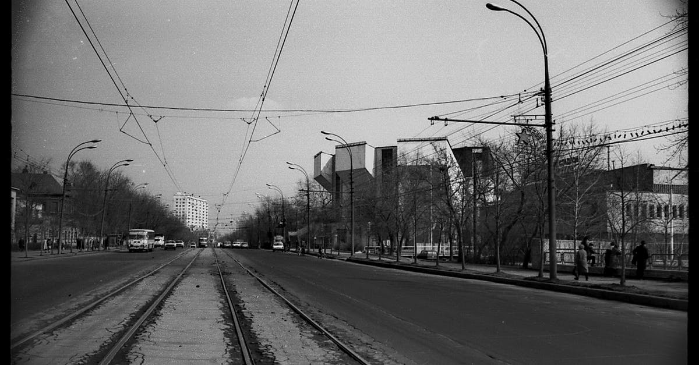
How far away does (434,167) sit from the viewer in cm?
4238

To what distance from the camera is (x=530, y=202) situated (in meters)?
33.4

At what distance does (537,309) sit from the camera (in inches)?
551

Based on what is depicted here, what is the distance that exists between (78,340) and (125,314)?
3.27 meters

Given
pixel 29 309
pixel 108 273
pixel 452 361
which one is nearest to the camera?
pixel 452 361

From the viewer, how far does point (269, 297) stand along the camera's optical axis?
53.0 feet

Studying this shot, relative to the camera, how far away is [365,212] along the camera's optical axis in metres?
54.2

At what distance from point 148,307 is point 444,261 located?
3551 centimetres

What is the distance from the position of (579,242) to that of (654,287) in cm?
1992

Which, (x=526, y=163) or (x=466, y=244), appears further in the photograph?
(x=466, y=244)

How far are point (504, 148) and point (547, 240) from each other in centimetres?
631

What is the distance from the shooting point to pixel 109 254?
58.5m

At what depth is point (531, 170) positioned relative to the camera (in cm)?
3111

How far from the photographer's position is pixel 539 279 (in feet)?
74.4

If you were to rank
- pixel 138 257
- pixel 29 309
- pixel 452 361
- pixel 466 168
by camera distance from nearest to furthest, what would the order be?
pixel 452 361 < pixel 29 309 < pixel 466 168 < pixel 138 257

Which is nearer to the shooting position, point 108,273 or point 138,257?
point 108,273

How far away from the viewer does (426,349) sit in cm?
852

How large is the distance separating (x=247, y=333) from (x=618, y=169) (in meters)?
27.2

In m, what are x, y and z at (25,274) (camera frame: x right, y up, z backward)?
(-13.65, -3.87, -23.56)

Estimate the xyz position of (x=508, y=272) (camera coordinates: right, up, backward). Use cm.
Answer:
(826, -468, -2900)

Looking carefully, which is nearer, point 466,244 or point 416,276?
point 416,276

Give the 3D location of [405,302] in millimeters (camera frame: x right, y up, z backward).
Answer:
(1536, -3280, -15297)

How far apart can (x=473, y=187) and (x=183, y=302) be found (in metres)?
22.5
